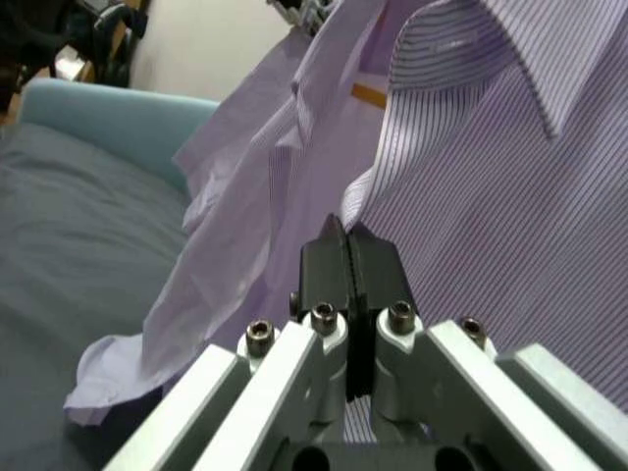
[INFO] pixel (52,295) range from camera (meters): 0.563
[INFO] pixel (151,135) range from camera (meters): 1.235
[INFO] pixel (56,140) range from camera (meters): 0.968
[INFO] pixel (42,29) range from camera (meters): 1.511
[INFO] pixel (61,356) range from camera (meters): 0.490
